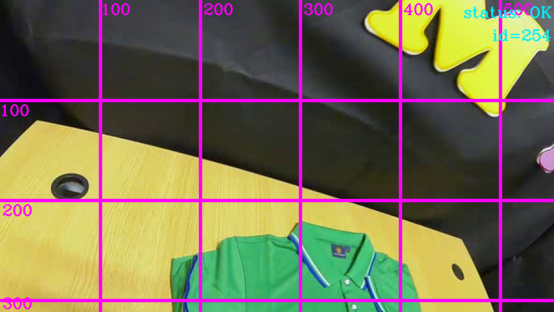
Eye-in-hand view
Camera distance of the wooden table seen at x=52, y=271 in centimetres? 21.8
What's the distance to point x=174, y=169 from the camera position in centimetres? 45.2
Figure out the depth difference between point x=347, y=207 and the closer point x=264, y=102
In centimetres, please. 13.5
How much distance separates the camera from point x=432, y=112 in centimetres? 47.2
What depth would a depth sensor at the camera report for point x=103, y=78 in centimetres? 37.5
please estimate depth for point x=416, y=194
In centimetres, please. 61.0
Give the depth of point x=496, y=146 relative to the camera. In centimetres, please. 52.6
